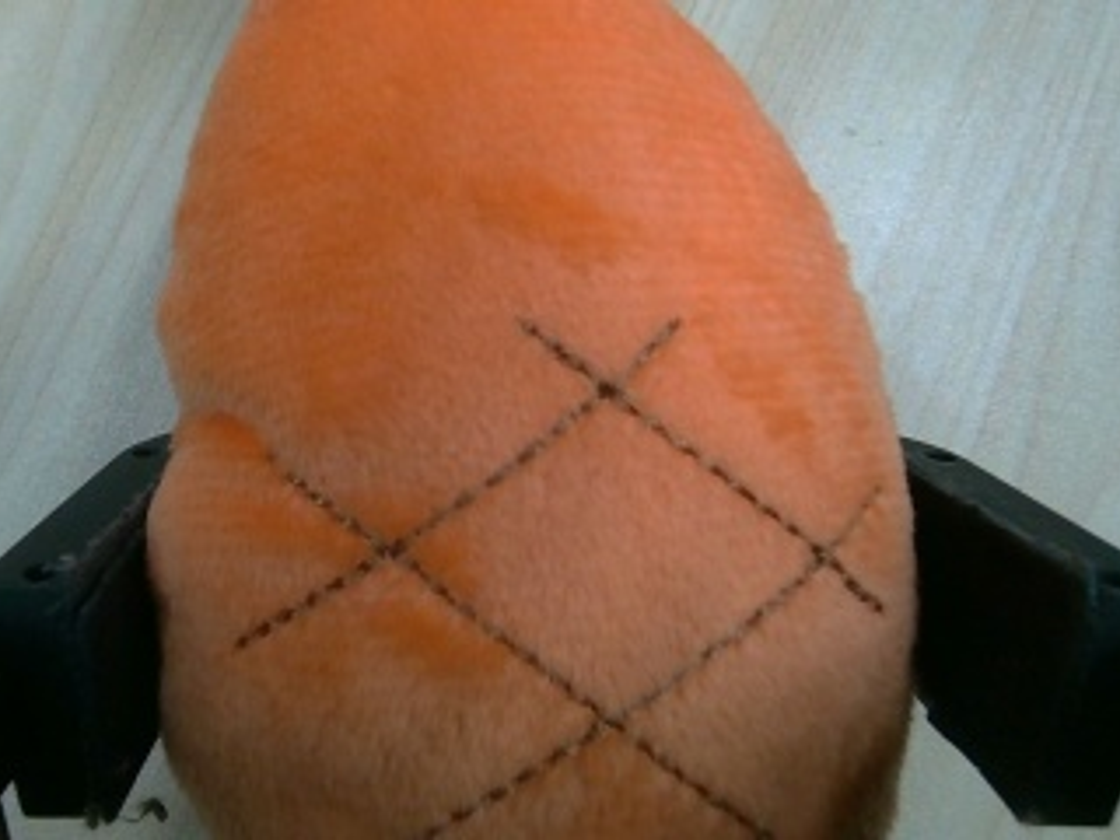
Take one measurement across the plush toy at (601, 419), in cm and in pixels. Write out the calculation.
Actual span: about 5.9 cm
Edges: (180, 419), (890, 419)
Span in the image = 890 - 180 = 710 px
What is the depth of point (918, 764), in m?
0.10
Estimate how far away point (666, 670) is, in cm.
5.4
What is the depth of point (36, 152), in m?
0.11
